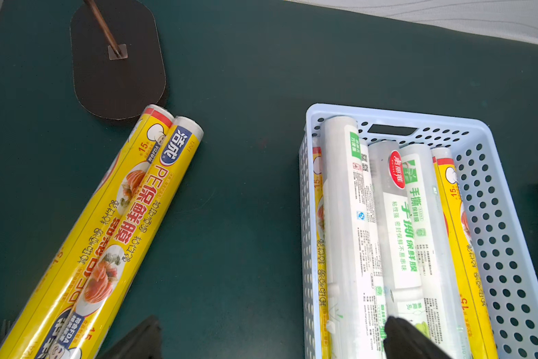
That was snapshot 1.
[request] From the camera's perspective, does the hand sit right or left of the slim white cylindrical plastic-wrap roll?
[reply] left
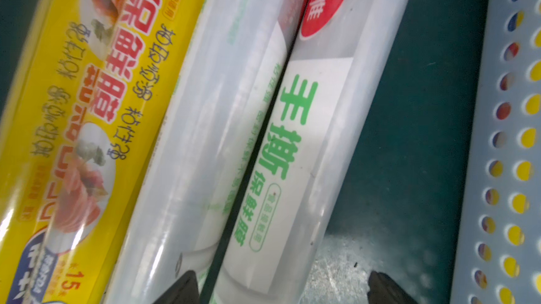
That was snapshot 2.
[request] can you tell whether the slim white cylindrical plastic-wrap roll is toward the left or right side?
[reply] right
